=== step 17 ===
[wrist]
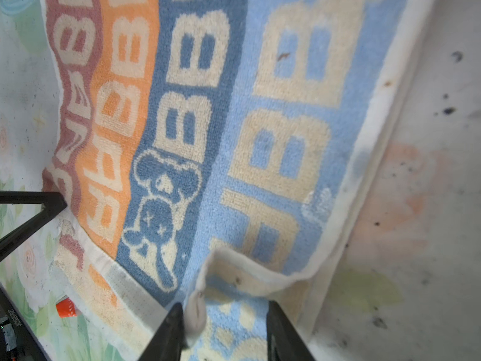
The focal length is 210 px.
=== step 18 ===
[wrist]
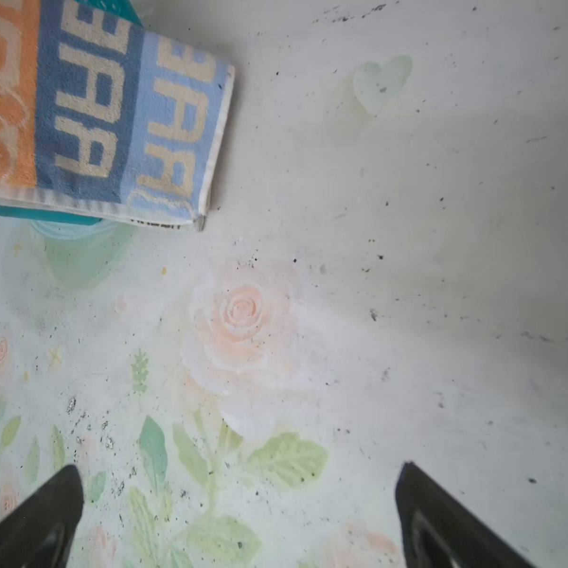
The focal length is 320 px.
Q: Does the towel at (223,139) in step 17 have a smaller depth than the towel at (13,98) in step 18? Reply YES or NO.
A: YES
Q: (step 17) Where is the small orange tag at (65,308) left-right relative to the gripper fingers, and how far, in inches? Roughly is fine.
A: left 7 inches
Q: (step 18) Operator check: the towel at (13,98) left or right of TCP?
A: left
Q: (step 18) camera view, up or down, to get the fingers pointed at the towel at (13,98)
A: up
